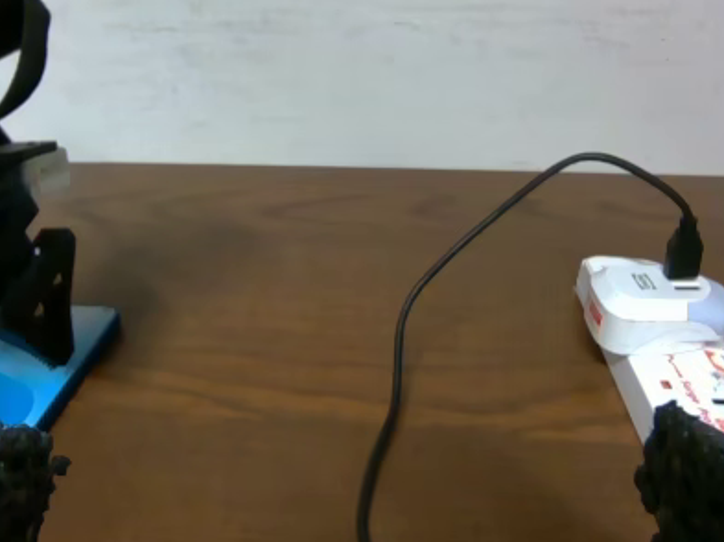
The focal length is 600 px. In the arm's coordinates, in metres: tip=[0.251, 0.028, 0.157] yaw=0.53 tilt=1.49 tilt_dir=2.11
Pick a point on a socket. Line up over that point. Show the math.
Socket: at (706, 382)
Spot straight below the gripper: below the image
Offset right in the image ≈ 0.184 m
Offset up in the image ≈ 0.168 m
Image right, in the arm's axes = (cos(yaw), sin(yaw)) = (cos(0.53), sin(0.53)) = (0.863, 0.506)
Image up, in the arm's axes = (-sin(yaw), cos(yaw)) = (-0.506, 0.863)
Move = offset right × image right + offset up × image up = 0.184 × (0.863, 0.506) + 0.168 × (-0.506, 0.863) = (0.074, 0.238) m
Goal = tip + move = (0.251, 0.028) + (0.074, 0.238) = (0.325, 0.266) m
Distance to move = √(0.074² + 0.238²) = 0.249 m
Lined up before the move (within 0.02 m)? 0.249 ≥ 0.02, so no
